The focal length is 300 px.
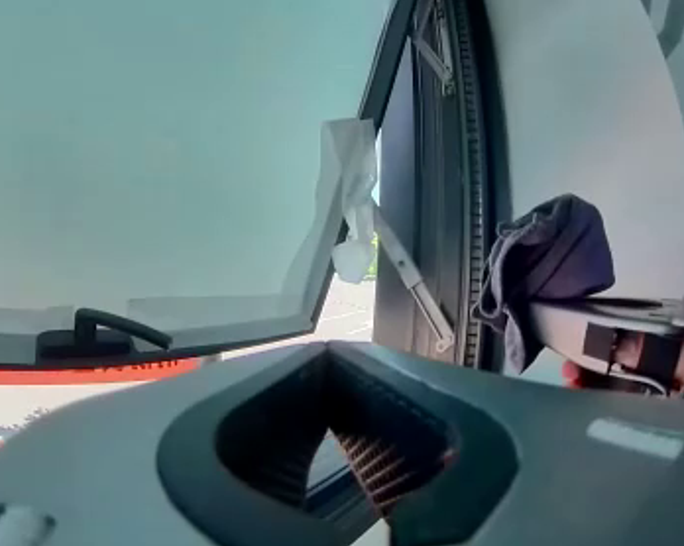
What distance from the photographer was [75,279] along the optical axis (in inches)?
11.22

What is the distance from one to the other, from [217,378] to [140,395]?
0.02m

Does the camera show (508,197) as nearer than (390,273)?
Yes

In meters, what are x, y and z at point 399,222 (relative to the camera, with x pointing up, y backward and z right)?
(0.084, -0.502, 0.101)

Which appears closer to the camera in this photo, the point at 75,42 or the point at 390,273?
the point at 75,42

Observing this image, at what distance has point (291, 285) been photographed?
1.758ft

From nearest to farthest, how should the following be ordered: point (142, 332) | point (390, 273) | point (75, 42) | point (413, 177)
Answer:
point (75, 42)
point (142, 332)
point (413, 177)
point (390, 273)

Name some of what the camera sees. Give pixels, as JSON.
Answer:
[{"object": "cloth", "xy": [553, 258]}]

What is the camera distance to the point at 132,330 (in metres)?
0.31

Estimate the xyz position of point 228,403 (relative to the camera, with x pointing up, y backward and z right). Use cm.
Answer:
(-3.4, -7.3, -2.8)

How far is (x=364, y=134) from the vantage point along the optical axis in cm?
44.9

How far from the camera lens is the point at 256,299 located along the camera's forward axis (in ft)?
1.62

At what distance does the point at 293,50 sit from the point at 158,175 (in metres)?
0.26

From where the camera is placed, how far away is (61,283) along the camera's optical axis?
0.901ft

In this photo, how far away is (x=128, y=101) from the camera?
241mm

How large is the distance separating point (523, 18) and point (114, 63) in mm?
585

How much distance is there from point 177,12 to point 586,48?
1.810 feet

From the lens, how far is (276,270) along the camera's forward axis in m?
0.50
